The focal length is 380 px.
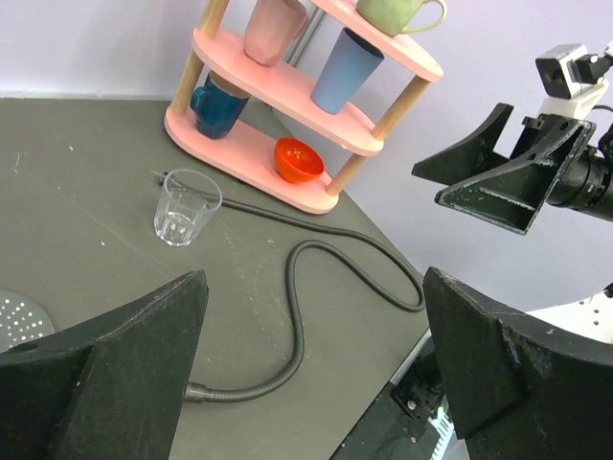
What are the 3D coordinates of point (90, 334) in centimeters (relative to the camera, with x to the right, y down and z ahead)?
(-5.0, 2.4, 8.4)

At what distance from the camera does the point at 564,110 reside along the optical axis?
13.39 inches

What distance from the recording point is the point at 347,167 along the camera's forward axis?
0.797m

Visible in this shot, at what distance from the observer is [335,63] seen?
64.3cm

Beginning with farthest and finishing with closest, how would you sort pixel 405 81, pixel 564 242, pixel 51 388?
pixel 405 81 → pixel 564 242 → pixel 51 388

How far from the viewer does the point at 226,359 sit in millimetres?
490

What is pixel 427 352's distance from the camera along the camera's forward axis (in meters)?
0.698

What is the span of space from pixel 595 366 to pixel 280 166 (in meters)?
0.715

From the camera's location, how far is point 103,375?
0.078 meters

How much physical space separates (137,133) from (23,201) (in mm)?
248

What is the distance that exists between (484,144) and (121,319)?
40.9cm

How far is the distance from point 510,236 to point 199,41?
0.713 m

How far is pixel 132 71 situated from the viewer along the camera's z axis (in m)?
0.726

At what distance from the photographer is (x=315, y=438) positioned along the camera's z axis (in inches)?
19.11

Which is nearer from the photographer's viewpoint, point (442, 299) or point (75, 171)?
point (442, 299)

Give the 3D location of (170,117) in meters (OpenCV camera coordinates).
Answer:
(-0.271, -0.217, 0.714)

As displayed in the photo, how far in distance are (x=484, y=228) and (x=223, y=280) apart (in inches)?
22.89

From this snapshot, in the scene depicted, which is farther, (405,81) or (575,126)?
(405,81)

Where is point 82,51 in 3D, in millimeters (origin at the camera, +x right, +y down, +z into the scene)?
(-392, -308, 634)

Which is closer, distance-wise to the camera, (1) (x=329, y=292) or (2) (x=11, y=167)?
(2) (x=11, y=167)

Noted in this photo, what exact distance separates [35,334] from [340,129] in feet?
1.761

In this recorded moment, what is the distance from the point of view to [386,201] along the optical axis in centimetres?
94.3

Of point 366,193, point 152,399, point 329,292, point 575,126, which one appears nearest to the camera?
point 152,399
